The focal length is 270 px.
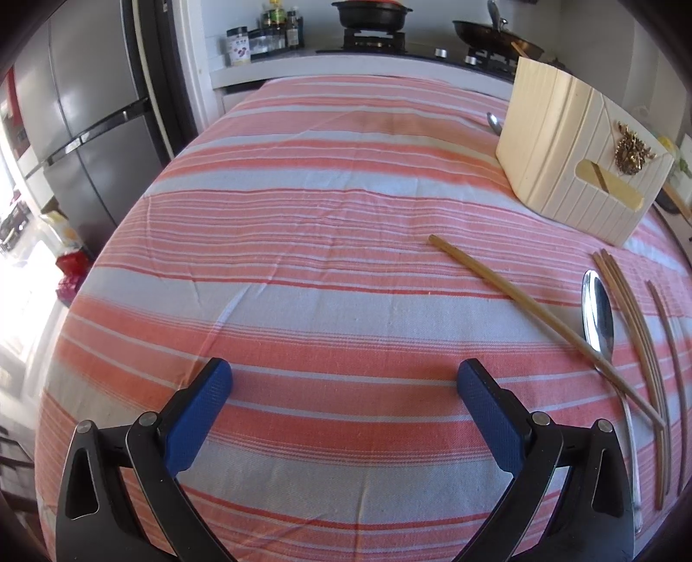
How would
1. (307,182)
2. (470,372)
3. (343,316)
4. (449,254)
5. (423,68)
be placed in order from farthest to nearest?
(423,68) → (307,182) → (449,254) → (343,316) → (470,372)

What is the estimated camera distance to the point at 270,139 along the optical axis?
23.4cm

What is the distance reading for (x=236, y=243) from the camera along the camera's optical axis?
0.494 ft

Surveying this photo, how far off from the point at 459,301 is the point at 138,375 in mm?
170

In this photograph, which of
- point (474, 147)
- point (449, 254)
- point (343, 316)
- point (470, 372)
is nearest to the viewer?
point (470, 372)

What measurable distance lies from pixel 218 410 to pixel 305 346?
47 millimetres

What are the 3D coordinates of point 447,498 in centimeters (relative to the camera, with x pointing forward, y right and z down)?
(7.4, 4.1, 8.3)

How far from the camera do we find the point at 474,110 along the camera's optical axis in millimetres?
344

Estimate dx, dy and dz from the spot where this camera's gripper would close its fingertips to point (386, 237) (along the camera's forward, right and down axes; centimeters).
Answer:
(2.2, 2.5, -6.3)

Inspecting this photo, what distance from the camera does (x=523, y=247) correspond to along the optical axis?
15.2 cm

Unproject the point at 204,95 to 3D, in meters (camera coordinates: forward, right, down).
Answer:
(0.453, -0.333, -0.456)

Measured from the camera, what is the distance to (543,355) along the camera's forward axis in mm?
107

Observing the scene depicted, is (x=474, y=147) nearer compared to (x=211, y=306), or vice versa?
(x=211, y=306)

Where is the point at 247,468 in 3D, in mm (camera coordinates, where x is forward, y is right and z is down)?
(82, -38, 72)

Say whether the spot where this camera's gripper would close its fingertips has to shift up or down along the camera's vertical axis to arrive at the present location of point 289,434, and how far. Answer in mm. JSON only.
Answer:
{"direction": "down", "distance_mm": 24}

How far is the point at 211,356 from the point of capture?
110 millimetres

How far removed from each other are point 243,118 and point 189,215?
0.684 ft

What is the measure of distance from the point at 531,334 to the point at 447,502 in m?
0.093

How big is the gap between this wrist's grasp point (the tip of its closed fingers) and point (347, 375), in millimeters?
24

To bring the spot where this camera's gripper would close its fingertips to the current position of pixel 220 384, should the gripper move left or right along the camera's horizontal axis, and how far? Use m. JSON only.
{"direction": "left", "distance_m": 0.049}

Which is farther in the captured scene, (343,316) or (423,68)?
(423,68)

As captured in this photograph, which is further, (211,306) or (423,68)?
(423,68)

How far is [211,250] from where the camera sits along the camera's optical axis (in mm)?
148

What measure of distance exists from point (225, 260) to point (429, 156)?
19.1 cm

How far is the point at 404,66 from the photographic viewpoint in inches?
16.80

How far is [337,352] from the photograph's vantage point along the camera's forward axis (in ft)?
0.370
